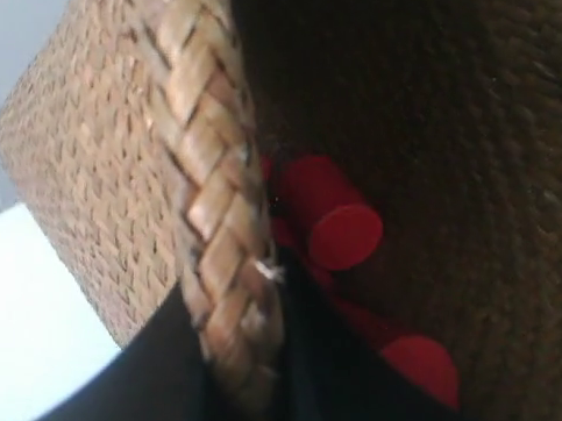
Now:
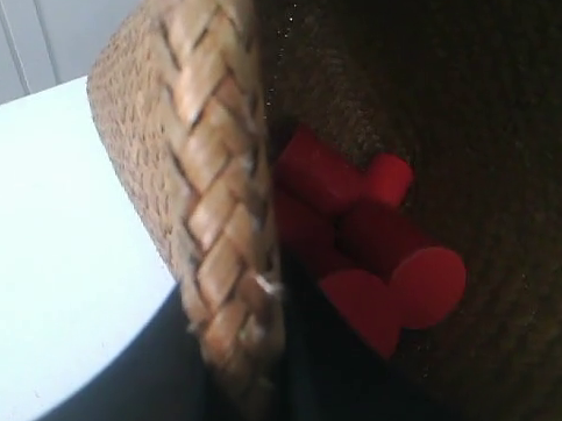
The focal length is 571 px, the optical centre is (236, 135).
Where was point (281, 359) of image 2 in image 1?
on the gripper
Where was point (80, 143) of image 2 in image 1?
[52, 252]
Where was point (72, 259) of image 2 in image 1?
[53, 369]
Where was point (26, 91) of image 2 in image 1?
out of view
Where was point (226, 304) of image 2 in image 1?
moved
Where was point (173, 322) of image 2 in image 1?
on the gripper
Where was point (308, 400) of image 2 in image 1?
on the gripper
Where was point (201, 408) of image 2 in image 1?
on the gripper
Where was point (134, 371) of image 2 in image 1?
on the gripper
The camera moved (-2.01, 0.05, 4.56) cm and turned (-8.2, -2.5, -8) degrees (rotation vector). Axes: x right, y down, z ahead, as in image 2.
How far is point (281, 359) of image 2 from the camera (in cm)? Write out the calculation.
In image 1: it moves with the camera, so can't triangulate
Estimated depth ≈ 7.7 cm
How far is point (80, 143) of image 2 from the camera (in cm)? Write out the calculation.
In image 1: (52, 252)
Lens distortion: small
With the camera's turn undone = (52, 252) rotated by (8.2, 2.5, 8) degrees = (73, 144)
Parallax in x = 73 − 80 = -7 px, too small to triangulate
Estimated depth ≈ 63.8 cm
